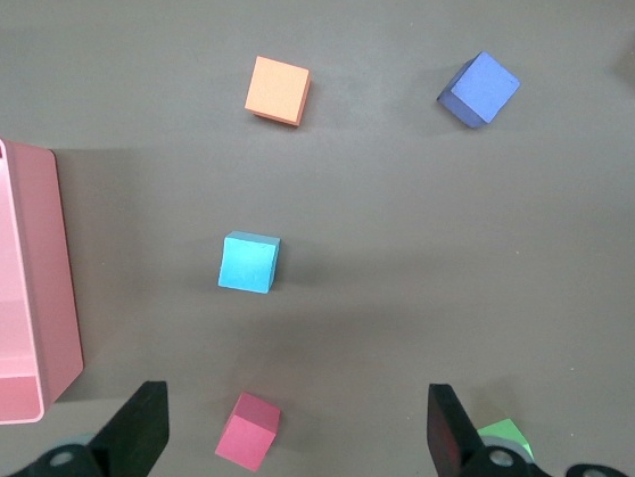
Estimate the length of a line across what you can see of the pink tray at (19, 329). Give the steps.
True size ~ 31.5 cm
Edge pixels: (21, 145), (21, 421)
Size in pixels = 421 - 145 = 276 px
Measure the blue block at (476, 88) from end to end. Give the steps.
True size ~ 6.4 cm
Edge pixels: (457, 72), (500, 108)
Size in pixels = sqrt((500 - 457)**2 + (108 - 72)**2) = 56 px
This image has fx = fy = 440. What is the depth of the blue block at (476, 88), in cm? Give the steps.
Depth = focal length * true size / size in pixels = 440 * 6.4 / 56 = 50.3 cm
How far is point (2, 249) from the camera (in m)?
0.57
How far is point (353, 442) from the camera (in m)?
0.62
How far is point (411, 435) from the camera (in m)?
0.62
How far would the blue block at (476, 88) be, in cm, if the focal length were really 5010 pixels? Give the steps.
Depth = focal length * true size / size in pixels = 5010 * 6.4 / 56 = 572.6 cm
